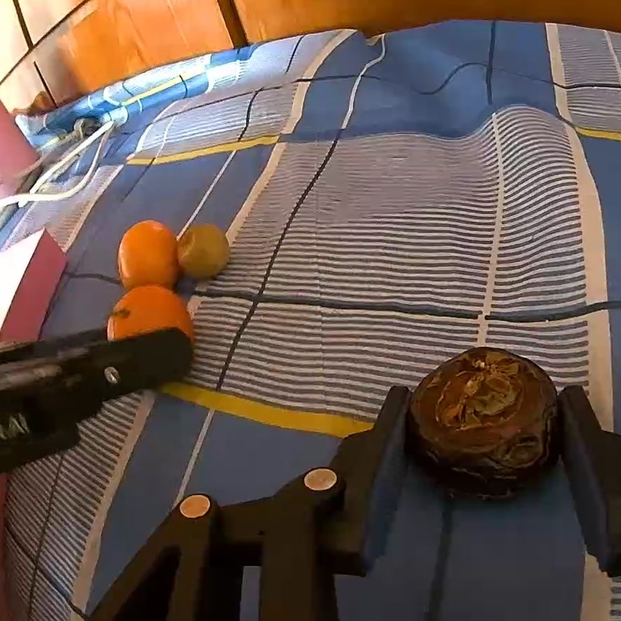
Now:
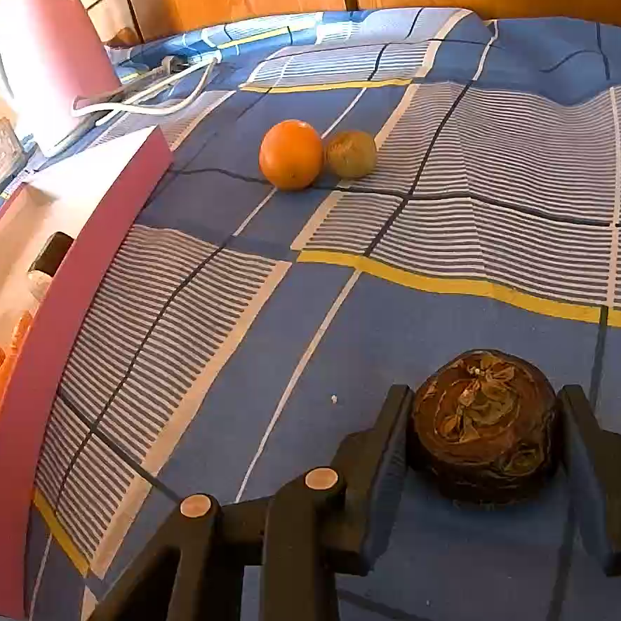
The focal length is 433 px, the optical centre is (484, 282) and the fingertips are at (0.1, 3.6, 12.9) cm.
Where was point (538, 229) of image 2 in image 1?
[392, 328]
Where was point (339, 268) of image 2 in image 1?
[195, 407]
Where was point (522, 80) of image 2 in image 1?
[399, 115]
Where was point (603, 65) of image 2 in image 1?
[486, 85]
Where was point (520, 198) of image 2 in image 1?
[374, 291]
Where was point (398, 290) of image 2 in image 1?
[249, 426]
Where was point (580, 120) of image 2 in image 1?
[461, 159]
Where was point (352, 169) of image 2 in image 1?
[202, 272]
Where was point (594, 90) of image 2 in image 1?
[481, 115]
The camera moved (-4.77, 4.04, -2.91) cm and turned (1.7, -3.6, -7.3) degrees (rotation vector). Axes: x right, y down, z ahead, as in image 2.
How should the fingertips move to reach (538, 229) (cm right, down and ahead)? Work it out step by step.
Same point in image 1: (392, 328)
Lens distortion: small
Corrected for the turn = (392, 328) rotated by (-1.7, 3.6, 7.3) degrees = (414, 330)
Disparity in x = 414 - 538 = -124 px
Pixels from centre = 414 - 484 = -70 px
Depth = (focal length * move right - pixels from centre * move ahead) / disparity = (433 * (-4.77) - (-70) * (-2.91)) / (-124) = (-2065.41 - 203.7) / (-124) = -2269.11 / (-124) = 18.3 cm
Right of the camera = (x - centre x) * depth / focal length = (538 - 484) * 18.3 / 433 = 2.3 cm
Down from the camera = (y - centre y) * depth / focal length = (229 - 282) * 18.3 / 433 = -2.2 cm
Offset = (right, down, depth) - fingertips = (2.3, -2.2, 18.3) - (0.1, 3.6, 12.9) = (2.2, -5.8, 5.4) cm
Between the fingers? no
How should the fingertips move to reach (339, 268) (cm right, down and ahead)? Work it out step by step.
Same point in image 1: (195, 407)
Lens distortion: too large to triangulate
Estimated depth ~ 16.6 cm
Right of the camera ~ -5.8 cm
Down from the camera ~ -0.5 cm
Offset = (right, down, depth) - fingertips = (-5.8, -0.5, 16.6) - (0.1, 3.6, 12.9) = (-5.9, -4.1, 3.7) cm
Between the fingers? no
